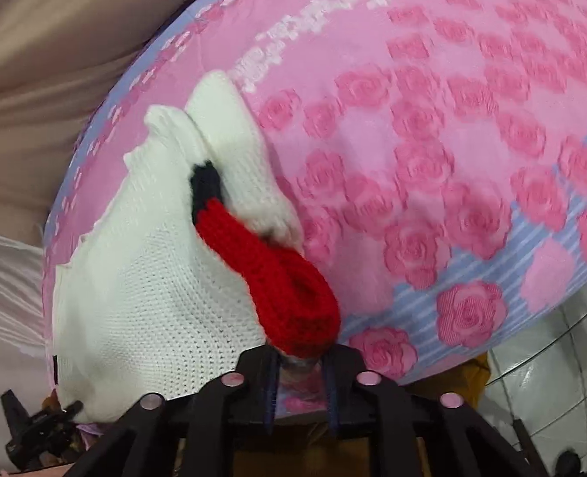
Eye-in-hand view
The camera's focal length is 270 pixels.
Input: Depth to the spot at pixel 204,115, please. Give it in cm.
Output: About 18.6 centimeters.
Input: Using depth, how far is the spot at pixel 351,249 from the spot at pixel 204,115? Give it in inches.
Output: About 5.9 inches.
